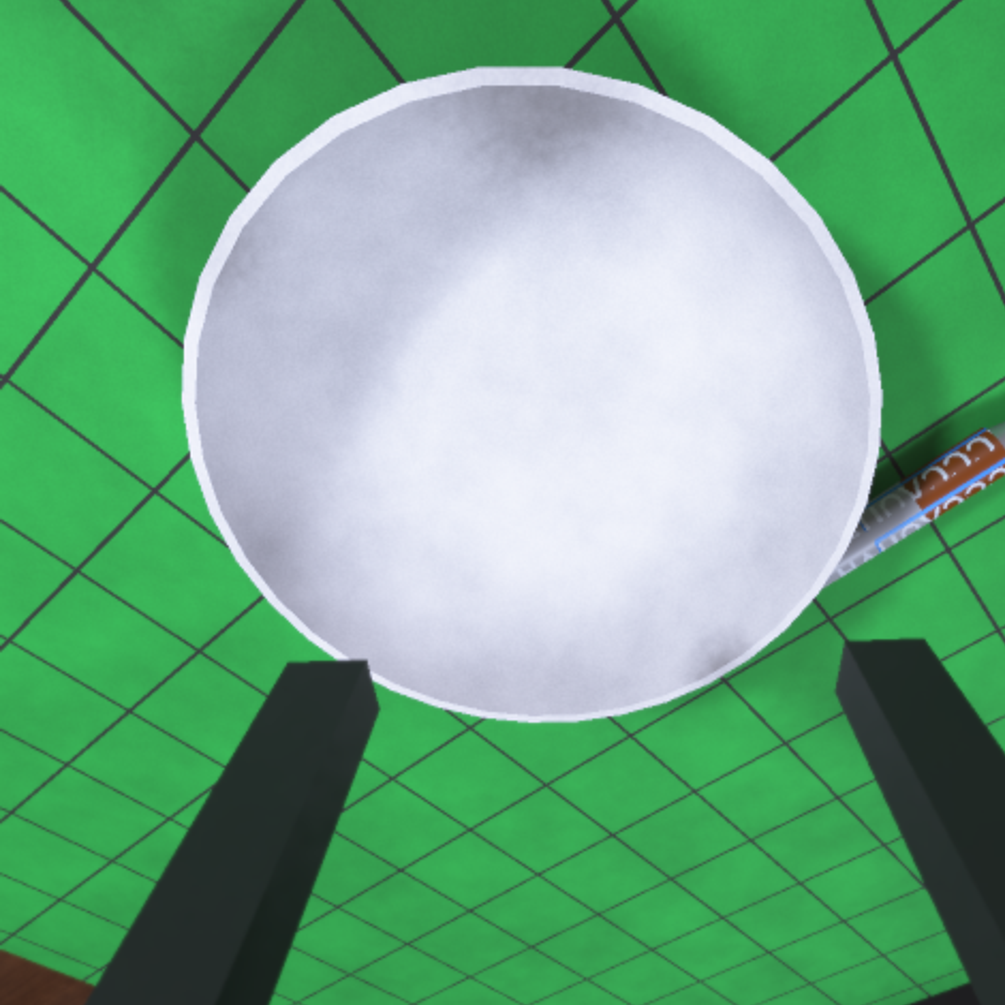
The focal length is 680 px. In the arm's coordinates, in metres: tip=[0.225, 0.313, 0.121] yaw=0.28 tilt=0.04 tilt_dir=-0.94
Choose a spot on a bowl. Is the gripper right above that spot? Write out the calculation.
Bowl: pixel (531, 394)
Where the gripper would land: (589, 397)
Error right in the picture ≈ -0.018 m
Error up in the picture ≈ 0.002 m
Picture right, in the arm's axes = (cos(yaw), sin(yaw)) = (cos(0.28), sin(0.28)) = (0.961, 0.276)
Picture up, in the arm's axes = (-sin(yaw), cos(yaw)) = (-0.276, 0.961)
Move = error right · picture right + error up · picture up = -0.018 · (0.961, 0.276) + 0.002 · (-0.276, 0.961) = (-0.018, -0.003) m
Goal = tip + move = (0.225, 0.313) + (-0.018, -0.003) = (0.207, 0.310) m
Distance to move = √((-0.018)² + (-0.003)²) = 0.018 m
Lined up (within 0.02 m)? 0.018 < 0.02, so yes
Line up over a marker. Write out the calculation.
Marker: pixel (950, 480)
Where the gripper would land: (589, 397)
Error right in the picture ≈ 0.116 m
Error up in the picture ≈ -0.028 m
Picture right, in the arm's axes = (cos(yaw), sin(yaw)) = (cos(0.28), sin(0.28)) = (0.961, 0.276)
Picture up, in the arm's axes = (-sin(yaw), cos(yaw)) = (-0.276, 0.961)
Move = error right · picture right + error up · picture up = 0.116 · (0.961, 0.276) + (-0.028) · (-0.276, 0.961) = (0.119, 0.005) m
Goal = tip + move = (0.225, 0.313) + (0.119, 0.005) = (0.344, 0.318) m
Distance to move = √(0.119² + 0.005²) = 0.119 m
Lined up before moving (within 0.02 m)? 0.119 ≥ 0.02, so no
